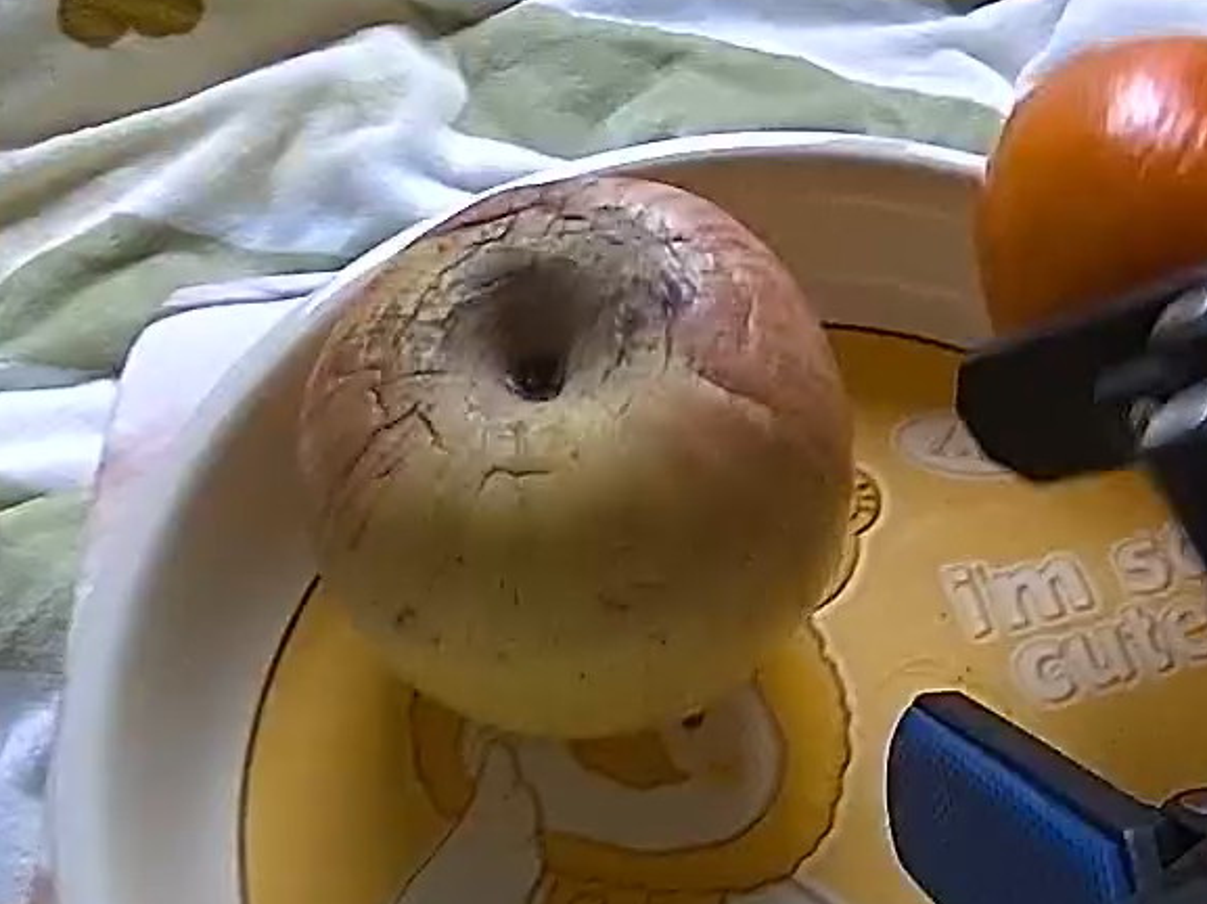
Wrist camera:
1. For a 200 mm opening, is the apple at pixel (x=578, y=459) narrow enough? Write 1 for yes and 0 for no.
1
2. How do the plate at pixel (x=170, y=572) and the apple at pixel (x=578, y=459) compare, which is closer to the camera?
apple
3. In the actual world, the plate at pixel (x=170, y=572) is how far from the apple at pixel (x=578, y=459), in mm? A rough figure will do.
62
